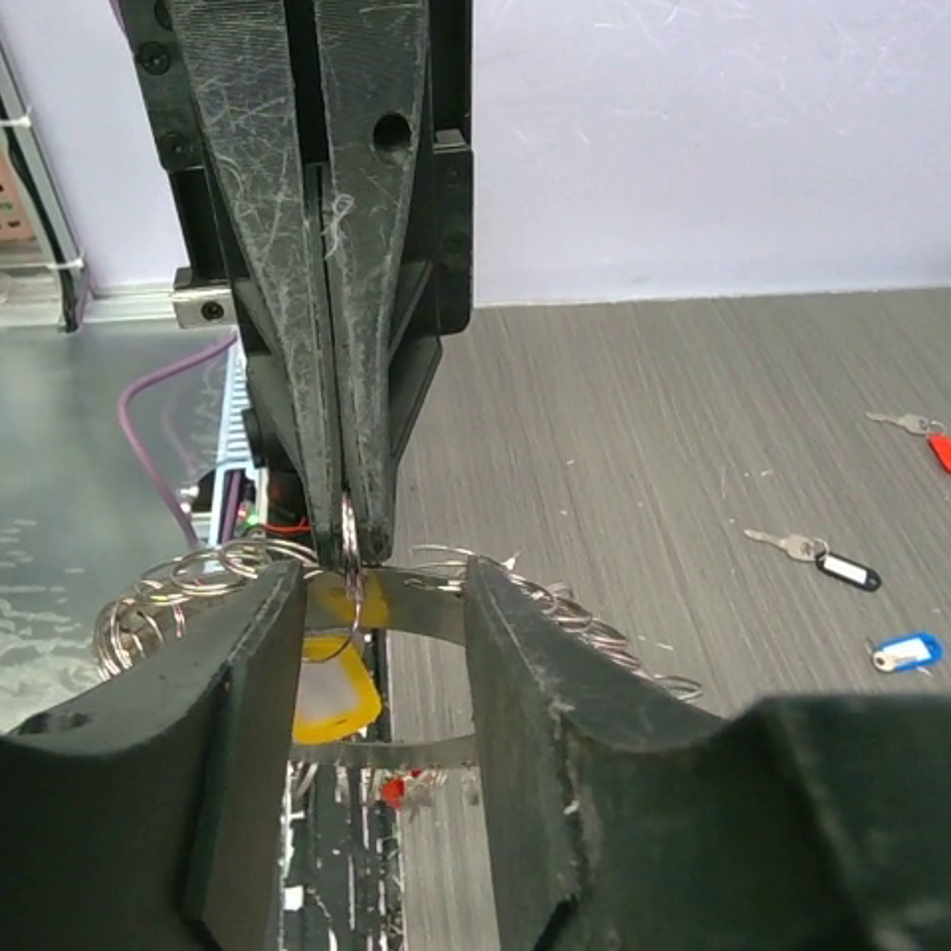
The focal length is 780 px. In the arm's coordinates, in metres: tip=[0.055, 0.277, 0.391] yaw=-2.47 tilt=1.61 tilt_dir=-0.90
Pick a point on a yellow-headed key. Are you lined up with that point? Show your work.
Yellow-headed key: pixel (331, 684)
Going straight down, the gripper lands at: (381, 577)
Offset right in the picture: about -0.011 m
Offset up in the picture: about -0.012 m
Picture right, in the arm's axes = (cos(yaw), sin(yaw)) = (cos(-2.47), sin(-2.47)) = (-0.783, -0.622)
Picture up, in the arm's axes = (-sin(yaw), cos(yaw)) = (0.622, -0.783)
Move = offset right * picture right + offset up * picture up = -0.011 * (-0.783, -0.622) + (-0.012) * (0.622, -0.783) = (0.001, 0.016) m
Goal = tip + move = (0.055, 0.277) + (0.001, 0.016) = (0.056, 0.293) m
Length of the move = sqrt(0.001^2 + 0.016^2) = 0.016 m
Lined up (within 0.02 m)? 0.016 < 0.02, so yes
